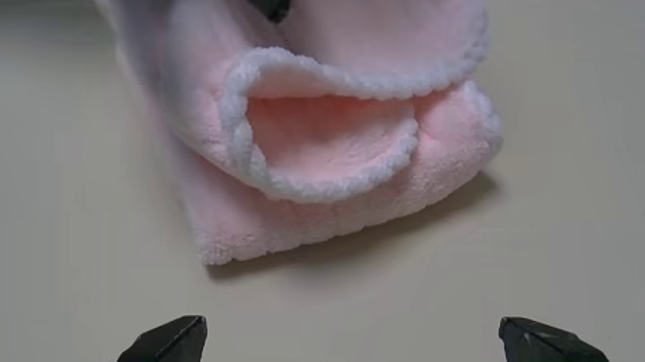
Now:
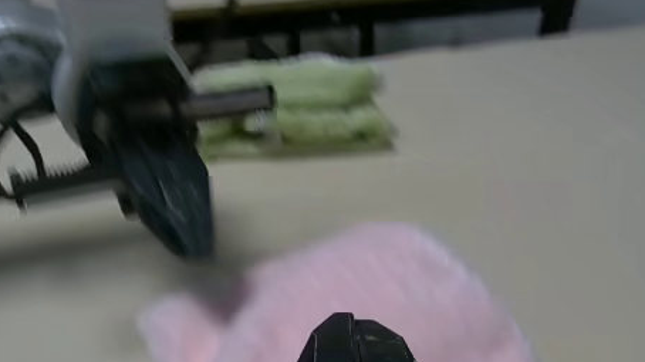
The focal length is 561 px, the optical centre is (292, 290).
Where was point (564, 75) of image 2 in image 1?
out of view
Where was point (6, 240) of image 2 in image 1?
out of view
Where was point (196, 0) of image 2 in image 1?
out of view
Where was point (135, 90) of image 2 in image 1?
out of view
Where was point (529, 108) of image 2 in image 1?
out of view
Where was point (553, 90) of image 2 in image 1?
out of view
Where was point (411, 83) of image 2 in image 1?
out of view
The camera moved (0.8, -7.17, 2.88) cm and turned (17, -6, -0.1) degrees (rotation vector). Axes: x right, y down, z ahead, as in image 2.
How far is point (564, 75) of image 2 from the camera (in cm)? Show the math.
Match in image 1: out of view, so can't triangulate
Estimated depth ~ 67.0 cm
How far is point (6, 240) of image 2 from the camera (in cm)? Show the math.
Match in image 1: out of view, so can't triangulate
Estimated depth ~ 37.1 cm
